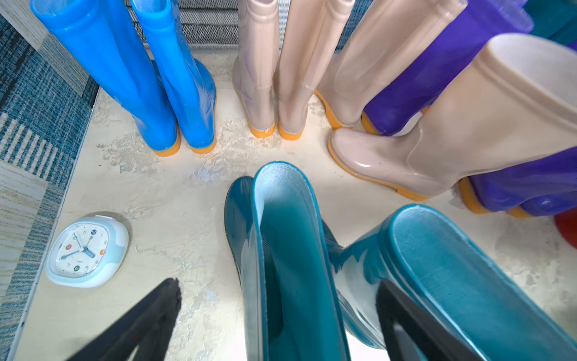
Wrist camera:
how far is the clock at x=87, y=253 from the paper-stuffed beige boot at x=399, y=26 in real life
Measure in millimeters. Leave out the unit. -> 595
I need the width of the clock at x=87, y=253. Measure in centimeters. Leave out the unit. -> 10.4
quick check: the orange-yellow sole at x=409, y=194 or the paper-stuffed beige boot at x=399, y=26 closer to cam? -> paper-stuffed beige boot
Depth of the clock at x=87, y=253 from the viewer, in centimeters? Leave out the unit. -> 31.1
